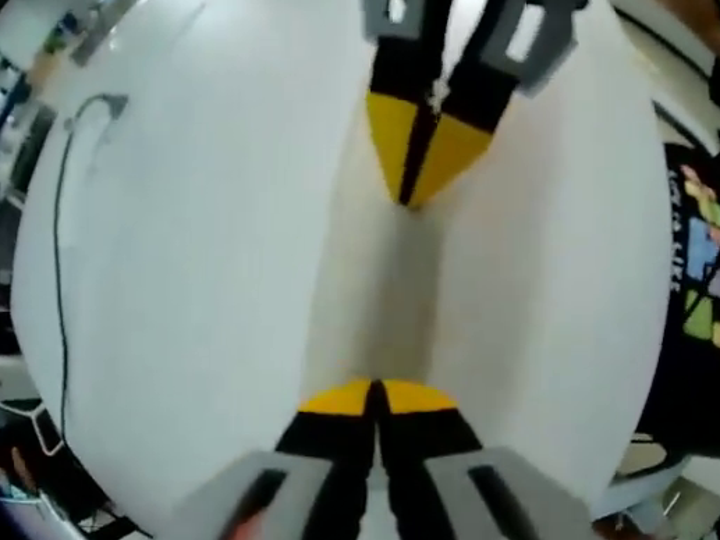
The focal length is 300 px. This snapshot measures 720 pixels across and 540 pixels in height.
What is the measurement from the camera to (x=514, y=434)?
13.0 cm

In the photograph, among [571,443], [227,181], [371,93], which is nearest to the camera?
[371,93]

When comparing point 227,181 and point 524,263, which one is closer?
point 524,263

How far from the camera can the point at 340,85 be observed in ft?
0.572

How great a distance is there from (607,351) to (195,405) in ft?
0.895

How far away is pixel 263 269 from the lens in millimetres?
168

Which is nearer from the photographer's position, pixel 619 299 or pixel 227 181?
pixel 619 299

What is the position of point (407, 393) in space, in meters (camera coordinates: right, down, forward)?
(0.016, 0.042, 0.093)

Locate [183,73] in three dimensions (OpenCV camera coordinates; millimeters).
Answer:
(-199, -208, 219)

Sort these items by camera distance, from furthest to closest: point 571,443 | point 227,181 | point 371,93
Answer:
point 227,181
point 571,443
point 371,93

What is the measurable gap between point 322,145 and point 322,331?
11.3 cm

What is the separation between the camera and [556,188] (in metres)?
0.140

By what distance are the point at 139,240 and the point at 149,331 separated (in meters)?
0.077

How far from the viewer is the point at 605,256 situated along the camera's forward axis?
13.0cm

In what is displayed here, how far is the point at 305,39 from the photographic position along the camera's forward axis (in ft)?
0.620

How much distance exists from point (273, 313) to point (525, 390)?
0.149 meters

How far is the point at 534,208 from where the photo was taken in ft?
0.465

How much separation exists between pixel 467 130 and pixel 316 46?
0.178 meters

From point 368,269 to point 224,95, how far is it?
0.638 ft

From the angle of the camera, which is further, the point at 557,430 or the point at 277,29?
the point at 277,29

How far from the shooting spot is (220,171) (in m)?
0.184

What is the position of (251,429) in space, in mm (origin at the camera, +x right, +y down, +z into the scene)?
(-71, 103, 158)

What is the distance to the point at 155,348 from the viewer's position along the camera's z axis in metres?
0.180
